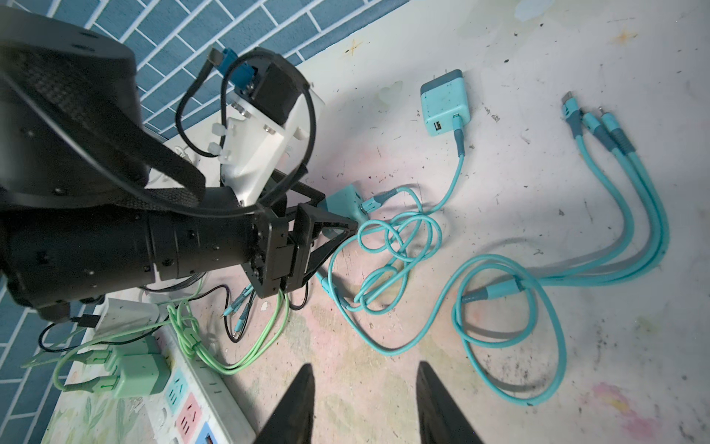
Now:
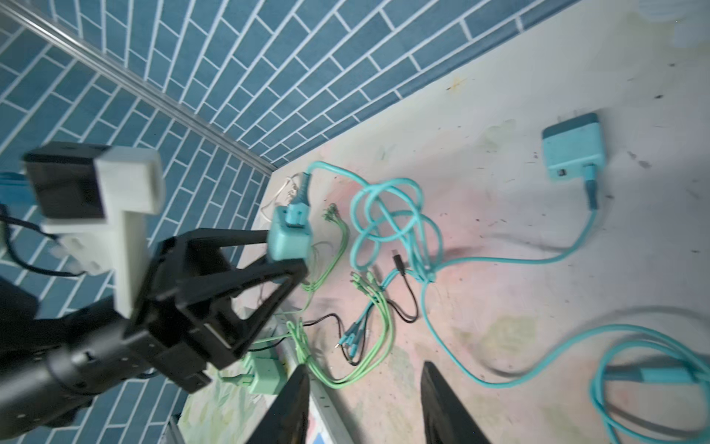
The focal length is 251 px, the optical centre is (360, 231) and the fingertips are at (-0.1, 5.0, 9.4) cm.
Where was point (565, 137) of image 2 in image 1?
[438, 91]
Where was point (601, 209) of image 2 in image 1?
[467, 156]
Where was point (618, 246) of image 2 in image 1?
[477, 189]
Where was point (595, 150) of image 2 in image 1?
[460, 102]
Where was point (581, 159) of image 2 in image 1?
[451, 110]
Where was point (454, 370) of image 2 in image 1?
[345, 324]
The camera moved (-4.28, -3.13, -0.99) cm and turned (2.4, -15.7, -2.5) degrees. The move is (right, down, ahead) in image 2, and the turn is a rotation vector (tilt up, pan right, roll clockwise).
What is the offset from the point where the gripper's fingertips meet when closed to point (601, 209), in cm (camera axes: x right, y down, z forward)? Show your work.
Same point in image 1: (467, 156)
Lens distortion: small, but non-square pixels can throw off triangulation
Depth ≈ 21.2 cm
Right of the camera = (x - centre x) × depth / focal length = (601 - 360) × 21.2 / 251 = 20.4 cm
Down from the camera = (y - centre y) × depth / focal length = (209 - 231) × 21.2 / 251 = -1.9 cm
From the fingertips = (right, down, depth) - fingertips = (20.4, -1.9, 21.2) - (-0.1, 5.0, 9.4) = (20.5, -6.9, 11.8) cm
Would closing now pinch that exact spot? no
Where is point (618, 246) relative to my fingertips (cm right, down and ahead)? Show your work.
Same point in image 1: (477, 189)
Lens distortion: small, but non-square pixels can throw off triangulation
Depth ≈ 19.6 cm
Right of the camera ≈ 20.2 cm
Down from the camera ≈ 1.0 cm
From the fingertips = (right, down, depth) - fingertips = (20.2, 1.0, 19.6) - (-0.1, 5.0, 9.4) = (20.3, -4.0, 10.2) cm
Would closing now pinch that exact spot? no
